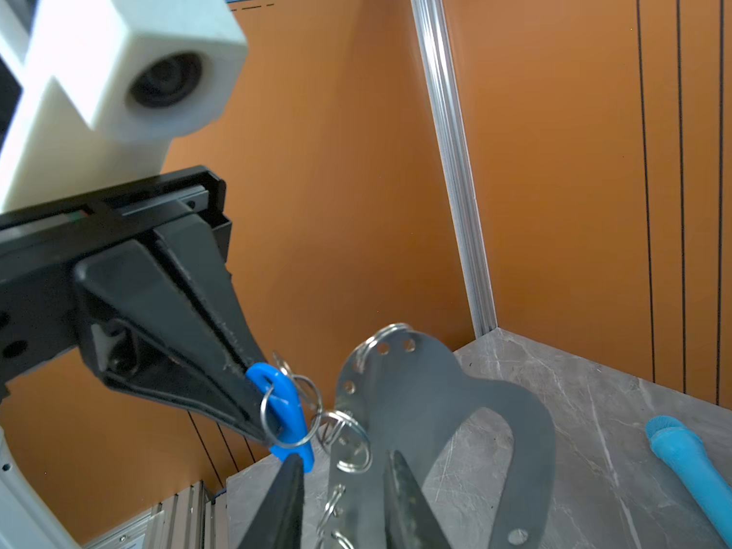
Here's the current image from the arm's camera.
Is the blue tag less than 9 cm away from the gripper tips or not? Answer: yes
